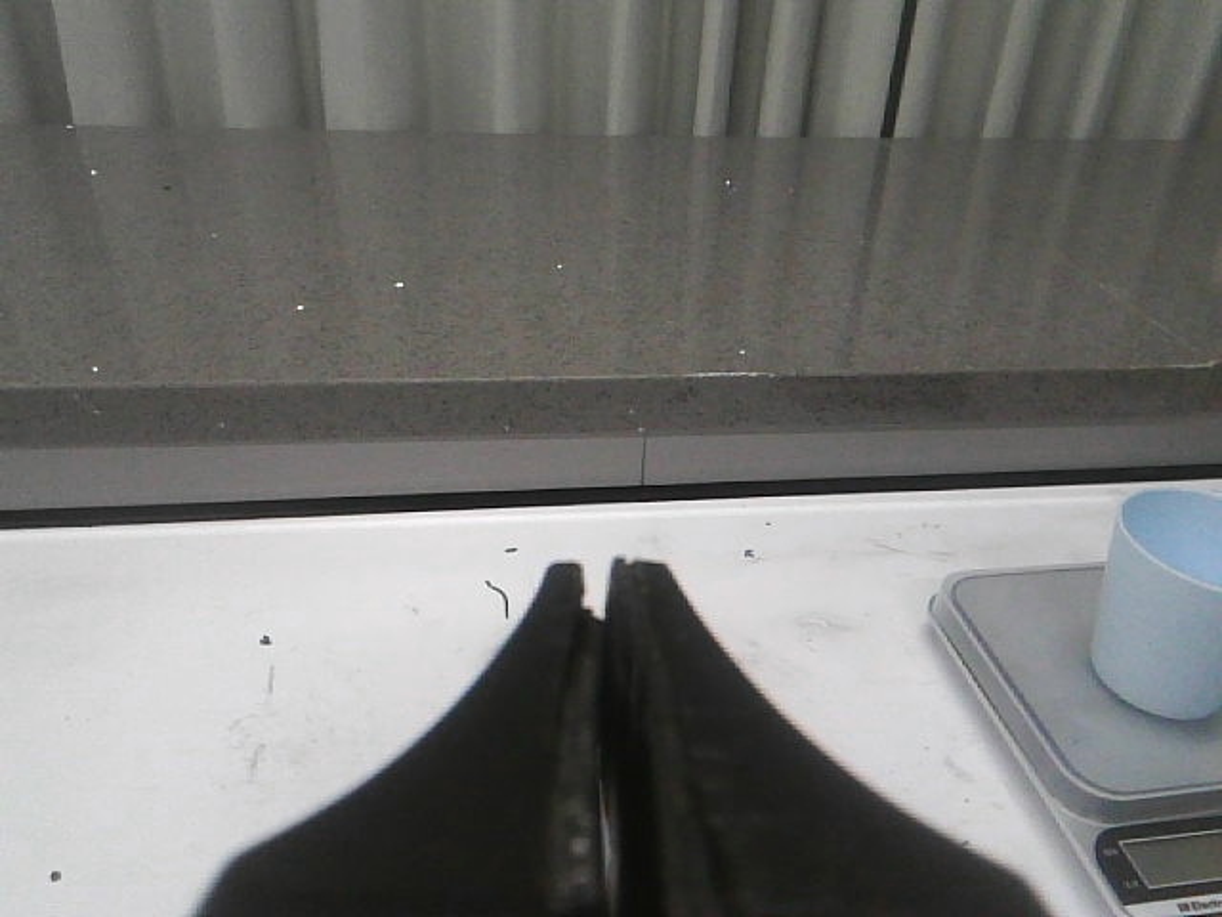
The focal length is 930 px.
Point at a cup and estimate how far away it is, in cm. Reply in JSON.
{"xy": [1156, 648], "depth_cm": 40.9}
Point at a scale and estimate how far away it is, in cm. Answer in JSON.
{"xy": [1127, 778], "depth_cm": 39.6}
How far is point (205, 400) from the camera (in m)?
0.551
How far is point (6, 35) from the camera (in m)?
1.048
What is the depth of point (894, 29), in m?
1.138
